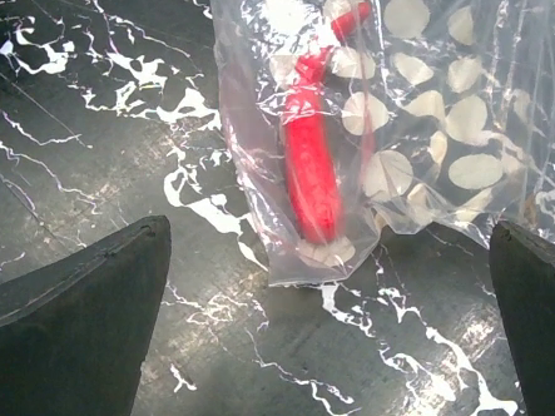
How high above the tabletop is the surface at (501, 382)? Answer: About 0.000 metres.
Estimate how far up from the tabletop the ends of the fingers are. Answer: About 0.137 metres.
